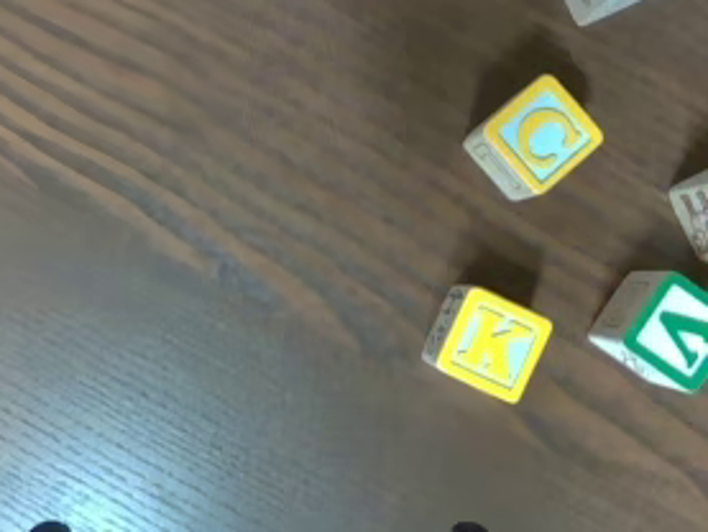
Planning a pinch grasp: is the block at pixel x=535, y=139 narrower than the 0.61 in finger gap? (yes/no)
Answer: no
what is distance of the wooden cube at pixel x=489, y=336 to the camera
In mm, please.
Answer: 274 mm.
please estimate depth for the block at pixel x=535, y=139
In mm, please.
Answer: 274 mm or so.
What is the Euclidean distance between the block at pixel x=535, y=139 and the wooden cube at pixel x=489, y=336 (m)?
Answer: Roughly 0.067 m in a straight line.
